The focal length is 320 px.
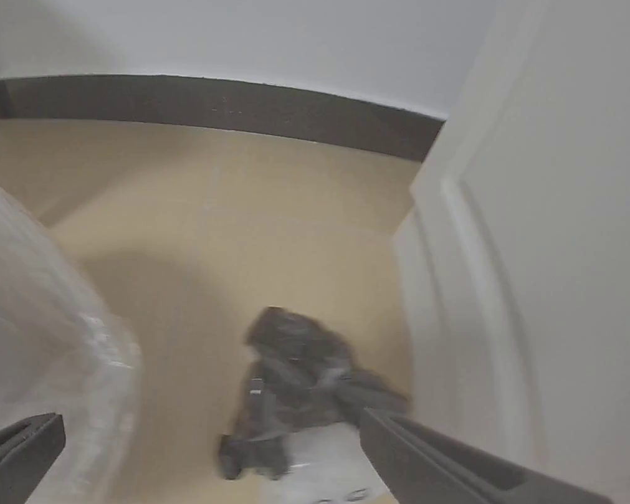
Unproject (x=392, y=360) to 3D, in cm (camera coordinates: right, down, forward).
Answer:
(8.7, 11.4, 34.7)

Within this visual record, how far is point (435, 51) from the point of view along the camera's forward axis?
45.1 cm

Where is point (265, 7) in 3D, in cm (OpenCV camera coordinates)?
(-4.6, -34.1, 38.7)

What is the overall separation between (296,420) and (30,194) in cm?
46.4

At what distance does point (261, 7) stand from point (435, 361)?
0.48 metres

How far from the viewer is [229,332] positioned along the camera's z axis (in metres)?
0.31

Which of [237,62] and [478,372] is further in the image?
[237,62]

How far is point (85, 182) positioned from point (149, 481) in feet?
1.30

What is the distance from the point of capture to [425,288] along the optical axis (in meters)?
0.35

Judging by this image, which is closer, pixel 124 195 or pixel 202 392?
pixel 202 392

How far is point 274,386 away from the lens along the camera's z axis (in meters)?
0.18

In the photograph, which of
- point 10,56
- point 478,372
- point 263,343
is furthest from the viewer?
point 10,56

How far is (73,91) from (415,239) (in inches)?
23.24

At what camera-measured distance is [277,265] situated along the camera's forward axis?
1.241 feet

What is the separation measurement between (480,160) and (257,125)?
1.210 ft

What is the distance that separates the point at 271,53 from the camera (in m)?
0.44

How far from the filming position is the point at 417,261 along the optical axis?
1.236 feet

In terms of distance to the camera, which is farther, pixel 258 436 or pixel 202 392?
pixel 202 392

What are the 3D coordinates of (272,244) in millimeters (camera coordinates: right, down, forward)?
(-52, -9, 395)

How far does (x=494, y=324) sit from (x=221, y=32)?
0.48 meters

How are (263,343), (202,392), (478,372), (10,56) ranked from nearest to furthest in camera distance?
(263,343) < (478,372) < (202,392) < (10,56)

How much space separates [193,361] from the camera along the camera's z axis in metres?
0.28

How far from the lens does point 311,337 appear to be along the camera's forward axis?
17.0cm
